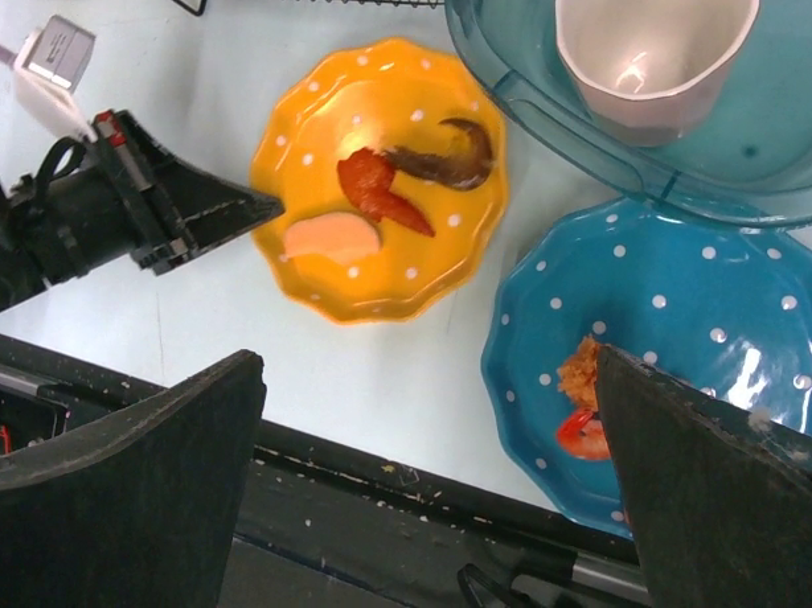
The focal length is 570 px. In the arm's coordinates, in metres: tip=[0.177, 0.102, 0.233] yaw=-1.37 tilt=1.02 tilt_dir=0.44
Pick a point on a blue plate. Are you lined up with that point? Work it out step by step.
Blue plate: pixel (720, 303)
Where the gripper would land if lowered vertically: (559, 351)
Error right in the image ≈ 0.090 m
Error up in the image ≈ 0.027 m
Image right, in the arm's axes = (cos(yaw), sin(yaw)) = (cos(-1.37), sin(-1.37)) = (0.199, -0.980)
Image up, in the arm's axes = (-sin(yaw), cos(yaw)) = (0.980, 0.199)
Move = error right * image right + error up * image up = 0.090 * (0.199, -0.980) + 0.027 * (0.980, 0.199) = (0.044, -0.083) m
Goal = tip + move = (0.177, 0.102) + (0.044, -0.083) = (0.221, 0.019) m
Distance to move = sqrt(0.044^2 + (-0.083)^2) = 0.094 m
Lined up (within 0.02 m)? 0.094 >= 0.02, so no
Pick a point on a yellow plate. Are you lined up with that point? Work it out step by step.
Yellow plate: pixel (373, 99)
Where the gripper would land if lowered vertically: (559, 351)
Error right in the image ≈ -0.123 m
Error up in the image ≈ 0.177 m
Image right, in the arm's axes = (cos(yaw), sin(yaw)) = (cos(-1.37), sin(-1.37)) = (0.199, -0.980)
Image up, in the arm's axes = (-sin(yaw), cos(yaw)) = (0.980, 0.199)
Move = error right * image right + error up * image up = -0.123 * (0.199, -0.980) + 0.177 * (0.980, 0.199) = (0.149, 0.156) m
Goal = tip + move = (0.177, 0.102) + (0.149, 0.156) = (0.326, 0.258) m
Distance to move = sqrt(0.149^2 + 0.156^2) = 0.216 m
Lined up (within 0.02 m)? 0.216 >= 0.02, so no
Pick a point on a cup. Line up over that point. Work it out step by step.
Cup: pixel (653, 27)
Where the gripper would land if lowered vertically: (559, 351)
Error right in the image ≈ 0.062 m
Error up in the image ≈ 0.178 m
Image right, in the arm's axes = (cos(yaw), sin(yaw)) = (cos(-1.37), sin(-1.37)) = (0.199, -0.980)
Image up, in the arm's axes = (-sin(yaw), cos(yaw)) = (0.980, 0.199)
Move = error right * image right + error up * image up = 0.062 * (0.199, -0.980) + 0.178 * (0.980, 0.199) = (0.187, -0.025) m
Goal = tip + move = (0.177, 0.102) + (0.187, -0.025) = (0.364, 0.077) m
Distance to move = sqrt(0.187^2 + (-0.025)^2) = 0.189 m
Lined up to begin with (within 0.02 m)? 0.189 >= 0.02, so no
